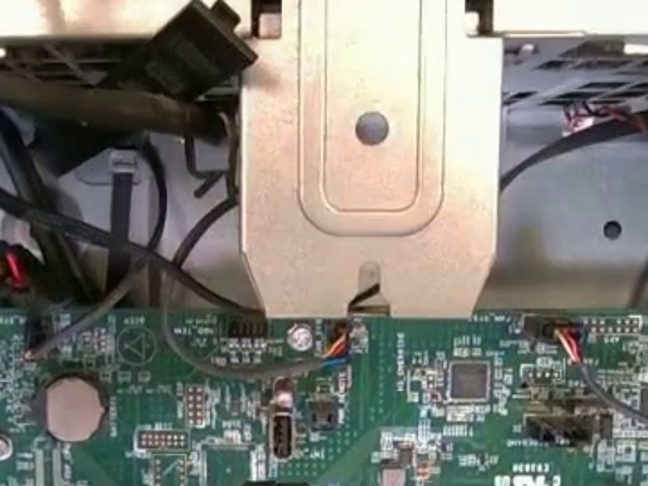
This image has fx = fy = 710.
> Does the motherboard at pixel column 189, row 458 appear closer to the camera than the metal bracket at pixel column 368, row 119 in this picture? (Y/N)
N
> Check: the spot at pixel column 245, row 467 nearer than 3.6 inches to camera? (Y/N)
N
> Find the depth of the spot at pixel column 548, row 79. Report lengths in inches. Roughly is fine. Digits only.
7
